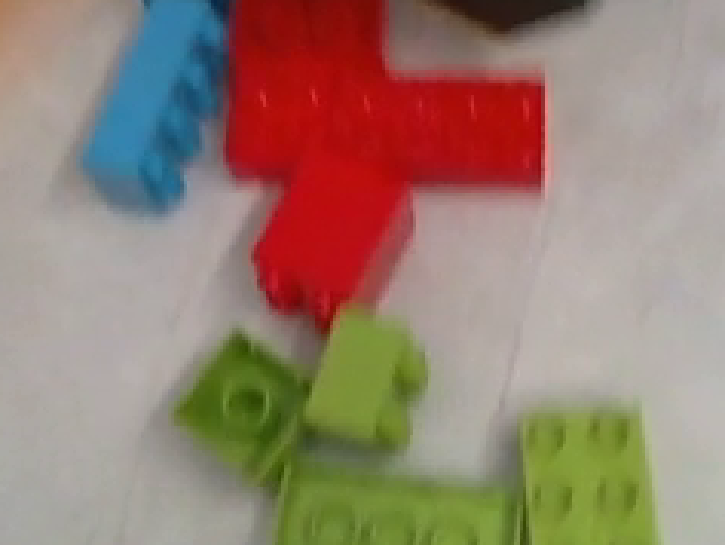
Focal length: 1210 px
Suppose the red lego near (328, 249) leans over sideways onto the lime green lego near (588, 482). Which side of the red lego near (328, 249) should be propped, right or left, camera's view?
right

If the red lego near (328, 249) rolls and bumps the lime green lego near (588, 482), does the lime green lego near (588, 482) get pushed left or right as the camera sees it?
right

